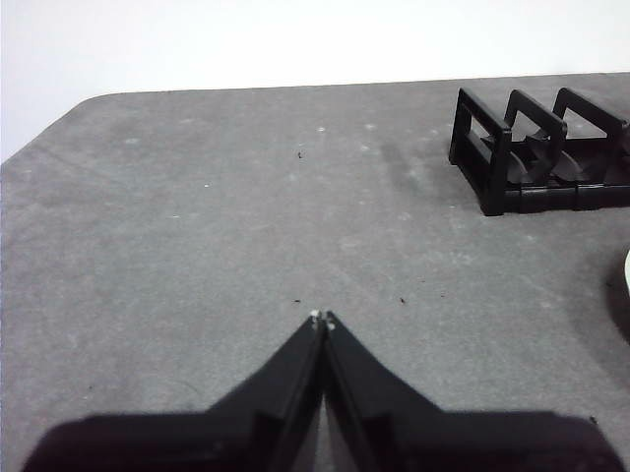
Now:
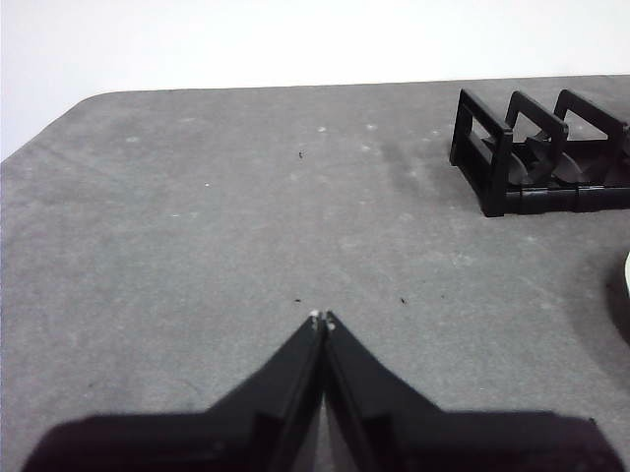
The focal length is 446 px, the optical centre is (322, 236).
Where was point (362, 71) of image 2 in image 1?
[361, 71]
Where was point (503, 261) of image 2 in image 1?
[503, 260]
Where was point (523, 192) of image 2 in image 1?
[522, 191]
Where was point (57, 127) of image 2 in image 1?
[56, 129]
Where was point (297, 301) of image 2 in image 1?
[297, 301]
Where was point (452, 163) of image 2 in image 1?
[451, 162]
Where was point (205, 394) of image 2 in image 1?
[205, 395]
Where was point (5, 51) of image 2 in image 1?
[4, 53]
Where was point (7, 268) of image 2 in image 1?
[7, 271]
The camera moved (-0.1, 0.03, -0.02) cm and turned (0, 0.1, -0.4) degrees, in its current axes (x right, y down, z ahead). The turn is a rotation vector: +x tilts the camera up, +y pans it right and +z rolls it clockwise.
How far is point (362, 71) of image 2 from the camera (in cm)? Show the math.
Same point in image 1: (361, 71)
Lens distortion: small
Corrected for the turn = (361, 71) rotated by (0, -0.1, 0.4) degrees = (361, 71)
Parallax in x = 361 - 362 = -1 px, too small to triangulate
Depth ≈ 73.7 cm
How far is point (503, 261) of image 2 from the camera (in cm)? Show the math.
Same point in image 1: (503, 260)
Lens distortion: small
Corrected for the turn = (503, 260) rotated by (0, -0.1, 0.4) degrees = (502, 261)
Parallax in x = 502 - 503 = -1 px, too small to triangulate
Depth ≈ 34.2 cm
